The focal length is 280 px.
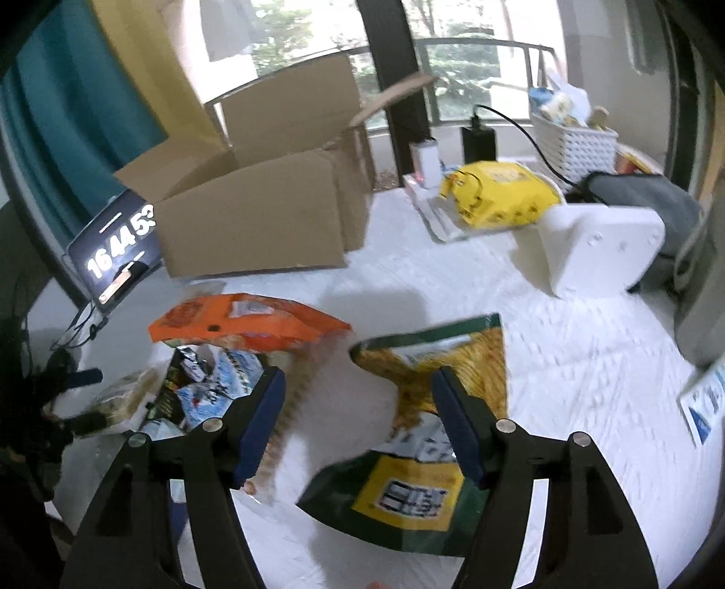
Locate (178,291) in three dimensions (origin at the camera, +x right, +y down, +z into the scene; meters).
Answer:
(-0.271, -0.008, 0.356)

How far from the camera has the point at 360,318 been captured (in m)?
0.246

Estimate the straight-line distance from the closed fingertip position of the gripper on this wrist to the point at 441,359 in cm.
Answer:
5.1

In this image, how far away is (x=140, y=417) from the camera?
16.8 centimetres

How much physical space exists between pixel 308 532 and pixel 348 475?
0.064 metres

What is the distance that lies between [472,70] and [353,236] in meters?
1.945

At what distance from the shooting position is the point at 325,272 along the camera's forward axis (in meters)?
0.304

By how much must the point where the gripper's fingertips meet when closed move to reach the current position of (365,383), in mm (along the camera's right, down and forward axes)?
(4, 27, 70)

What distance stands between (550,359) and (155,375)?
381 millimetres

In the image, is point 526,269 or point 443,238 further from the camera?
point 443,238

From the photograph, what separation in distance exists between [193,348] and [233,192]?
6.88 inches

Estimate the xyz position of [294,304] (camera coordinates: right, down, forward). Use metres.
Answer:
(-0.048, 0.006, 0.203)

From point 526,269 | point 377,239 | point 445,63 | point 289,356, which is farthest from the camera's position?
point 445,63

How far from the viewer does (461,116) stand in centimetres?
157.2

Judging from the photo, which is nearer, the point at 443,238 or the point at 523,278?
the point at 523,278

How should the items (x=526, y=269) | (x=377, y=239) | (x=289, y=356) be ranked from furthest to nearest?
1. (x=377, y=239)
2. (x=526, y=269)
3. (x=289, y=356)

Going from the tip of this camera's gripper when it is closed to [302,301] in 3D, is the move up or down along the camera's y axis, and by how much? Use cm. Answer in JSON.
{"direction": "up", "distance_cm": 3.2}

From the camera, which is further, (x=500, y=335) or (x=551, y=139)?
(x=551, y=139)

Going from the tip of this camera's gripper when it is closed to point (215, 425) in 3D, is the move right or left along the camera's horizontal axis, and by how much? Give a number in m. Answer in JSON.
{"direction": "left", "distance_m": 0.046}

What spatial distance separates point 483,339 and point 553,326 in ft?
0.234

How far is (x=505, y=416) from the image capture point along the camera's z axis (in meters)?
0.146

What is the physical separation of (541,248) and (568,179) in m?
0.113

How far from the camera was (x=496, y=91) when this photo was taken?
138.4cm

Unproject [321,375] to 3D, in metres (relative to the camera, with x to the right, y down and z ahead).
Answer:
(-0.030, 0.062, 0.213)

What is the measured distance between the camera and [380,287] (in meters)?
0.268

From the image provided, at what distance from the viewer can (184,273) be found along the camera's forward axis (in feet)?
1.056

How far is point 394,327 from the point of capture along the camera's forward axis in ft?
0.753
